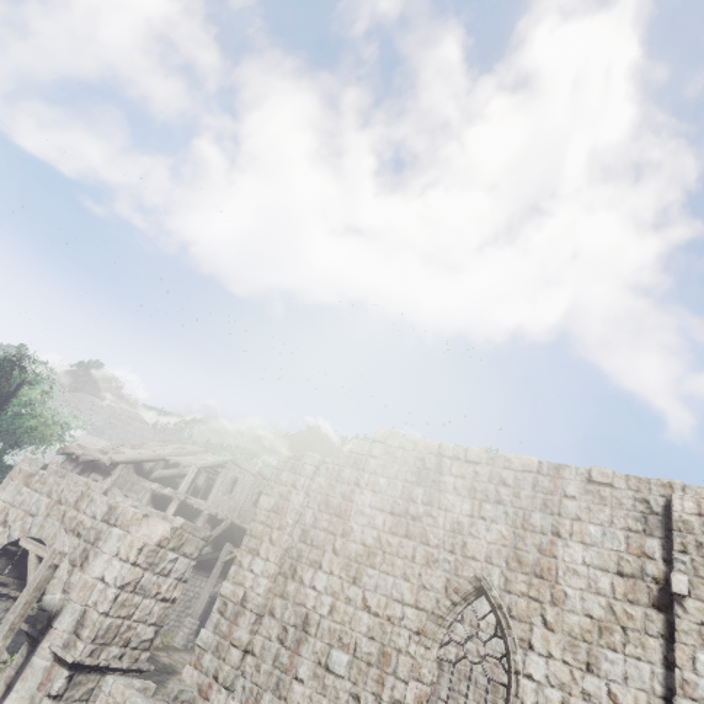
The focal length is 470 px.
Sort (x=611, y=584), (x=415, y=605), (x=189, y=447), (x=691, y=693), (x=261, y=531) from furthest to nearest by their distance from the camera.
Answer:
1. (x=189, y=447)
2. (x=261, y=531)
3. (x=415, y=605)
4. (x=611, y=584)
5. (x=691, y=693)

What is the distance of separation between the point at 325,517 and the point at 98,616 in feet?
21.7

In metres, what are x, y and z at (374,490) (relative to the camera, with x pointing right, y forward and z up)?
(0.65, 12.37, -3.56)

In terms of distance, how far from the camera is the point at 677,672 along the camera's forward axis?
7.75 meters

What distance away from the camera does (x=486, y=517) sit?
1074 centimetres

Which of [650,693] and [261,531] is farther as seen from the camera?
[261,531]

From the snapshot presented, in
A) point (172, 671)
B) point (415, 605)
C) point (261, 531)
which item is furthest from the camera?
point (172, 671)

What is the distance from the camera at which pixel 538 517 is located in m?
10.2

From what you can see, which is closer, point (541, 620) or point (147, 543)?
point (541, 620)

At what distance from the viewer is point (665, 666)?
26.4ft

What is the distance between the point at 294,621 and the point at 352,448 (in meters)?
4.20

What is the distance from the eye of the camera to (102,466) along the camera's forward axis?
27.2m

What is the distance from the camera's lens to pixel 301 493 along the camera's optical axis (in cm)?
1295

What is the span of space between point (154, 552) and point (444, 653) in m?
11.3

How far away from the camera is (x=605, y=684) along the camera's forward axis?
832 centimetres

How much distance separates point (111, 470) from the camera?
2661 centimetres

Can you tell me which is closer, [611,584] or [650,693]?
[650,693]

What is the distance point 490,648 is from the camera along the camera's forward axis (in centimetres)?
1774

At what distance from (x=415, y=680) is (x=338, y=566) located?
2.84 metres

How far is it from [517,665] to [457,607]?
1535 millimetres

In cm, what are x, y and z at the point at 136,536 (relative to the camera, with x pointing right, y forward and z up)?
(-618, 1447, -529)

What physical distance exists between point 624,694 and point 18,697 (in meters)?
13.8

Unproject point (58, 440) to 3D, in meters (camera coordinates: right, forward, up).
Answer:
(-18.47, 31.45, -5.51)
